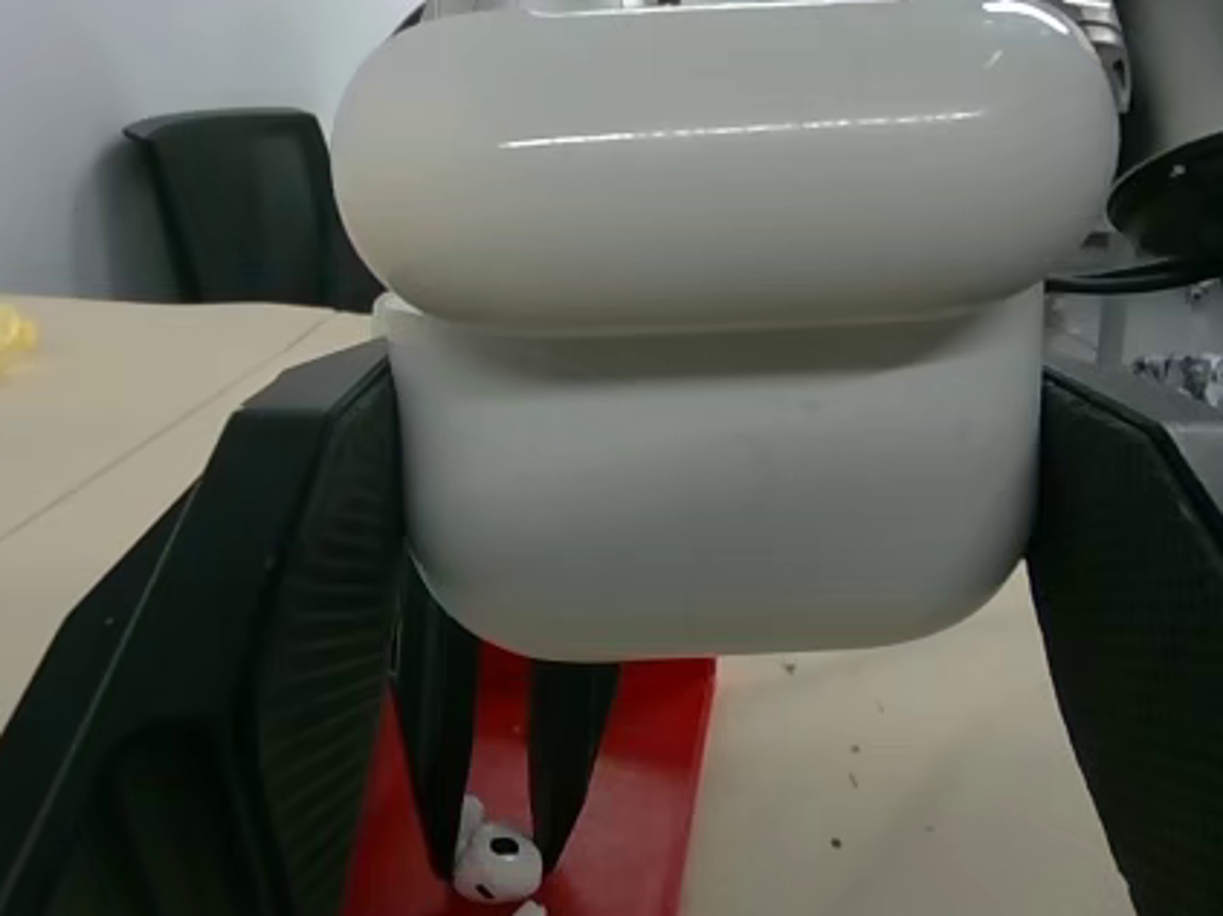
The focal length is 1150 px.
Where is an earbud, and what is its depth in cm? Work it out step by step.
Pixel: (497, 856)
Edge pixels: (460, 847), (540, 860)
Apparent size = sqrt((540 - 460)^2 + (860 - 847)^2) = 81 px
Real size: about 1.7 cm
Distance = focal length * real size / apparent size = 1150 * 1.7 / 81 = 24.1 cm
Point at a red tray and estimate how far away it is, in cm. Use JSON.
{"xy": [612, 897], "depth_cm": 24.3}
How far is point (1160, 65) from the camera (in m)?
0.29
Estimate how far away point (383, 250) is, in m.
0.08
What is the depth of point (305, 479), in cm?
7.1
